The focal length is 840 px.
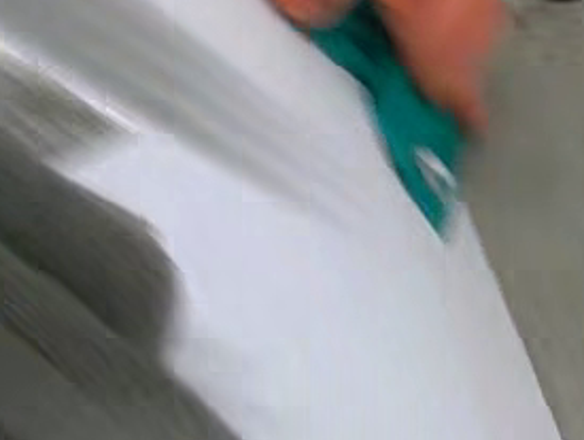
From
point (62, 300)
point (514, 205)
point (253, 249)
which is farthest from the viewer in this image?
point (514, 205)

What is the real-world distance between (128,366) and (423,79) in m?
0.480

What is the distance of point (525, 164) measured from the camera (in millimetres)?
807

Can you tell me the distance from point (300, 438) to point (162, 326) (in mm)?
84

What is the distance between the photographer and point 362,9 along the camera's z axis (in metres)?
0.691

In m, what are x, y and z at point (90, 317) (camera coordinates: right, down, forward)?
(-0.070, 0.034, 0.290)

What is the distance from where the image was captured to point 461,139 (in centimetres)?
84.6

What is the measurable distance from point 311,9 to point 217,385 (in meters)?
0.386

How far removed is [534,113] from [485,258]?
0.156 m

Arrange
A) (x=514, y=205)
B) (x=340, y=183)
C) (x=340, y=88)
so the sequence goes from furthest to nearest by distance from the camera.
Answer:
1. (x=514, y=205)
2. (x=340, y=88)
3. (x=340, y=183)

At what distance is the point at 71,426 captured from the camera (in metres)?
0.256

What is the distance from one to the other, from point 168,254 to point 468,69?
1.412 feet

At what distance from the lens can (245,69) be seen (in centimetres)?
53.1

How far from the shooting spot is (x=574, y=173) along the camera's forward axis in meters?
0.773

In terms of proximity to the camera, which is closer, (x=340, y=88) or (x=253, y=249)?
(x=253, y=249)

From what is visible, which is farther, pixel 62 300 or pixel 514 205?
pixel 514 205

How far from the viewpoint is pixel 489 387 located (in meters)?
0.599

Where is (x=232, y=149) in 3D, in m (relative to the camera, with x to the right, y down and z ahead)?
(-0.032, -0.038, 0.454)

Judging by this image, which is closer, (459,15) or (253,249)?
(253,249)

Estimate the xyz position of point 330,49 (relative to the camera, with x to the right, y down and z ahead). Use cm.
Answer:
(3.1, -13.9, 68.6)

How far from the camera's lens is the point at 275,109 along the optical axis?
537mm

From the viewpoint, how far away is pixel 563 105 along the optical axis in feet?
2.651

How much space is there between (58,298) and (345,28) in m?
0.465
